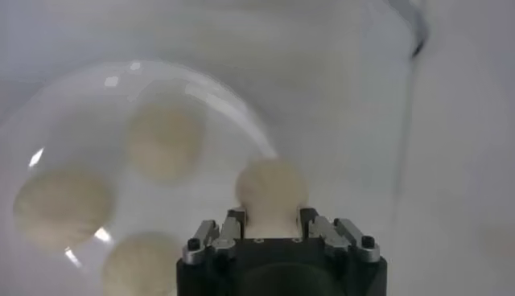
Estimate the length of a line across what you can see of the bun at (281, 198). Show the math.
Physical span ≈ 6.2 cm
Edges: (236, 198), (307, 198)
Span in pixels = 307 - 236 = 71 px
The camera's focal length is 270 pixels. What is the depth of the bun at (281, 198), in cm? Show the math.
Distance = focal length × physical span / span in pixels = 270 × 6.2 / 71 = 23.6 cm
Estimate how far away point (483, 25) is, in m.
0.458
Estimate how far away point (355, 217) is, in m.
0.388
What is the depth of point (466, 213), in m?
0.452
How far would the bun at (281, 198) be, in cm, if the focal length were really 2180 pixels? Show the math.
Distance = focal length × physical span / span in pixels = 2180 × 6.2 / 71 = 190.4 cm
